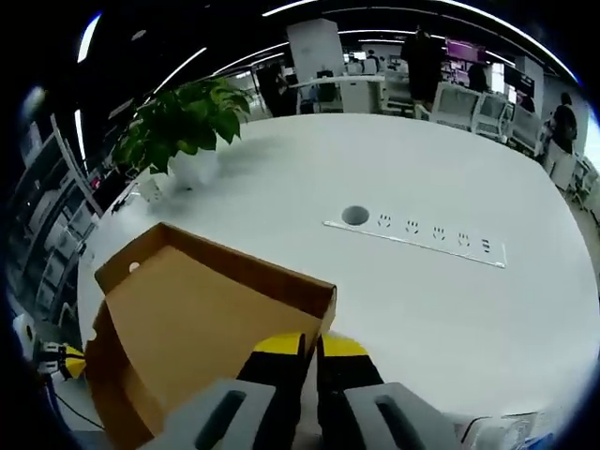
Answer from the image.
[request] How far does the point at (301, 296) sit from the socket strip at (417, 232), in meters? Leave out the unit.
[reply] 0.20
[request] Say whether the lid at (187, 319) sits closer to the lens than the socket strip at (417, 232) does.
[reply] Yep
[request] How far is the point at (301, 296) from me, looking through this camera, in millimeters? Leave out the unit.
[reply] 161
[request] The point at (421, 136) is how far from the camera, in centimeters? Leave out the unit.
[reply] 47
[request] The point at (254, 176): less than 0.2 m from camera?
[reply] Nope
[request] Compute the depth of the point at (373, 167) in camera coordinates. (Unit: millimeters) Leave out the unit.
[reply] 387
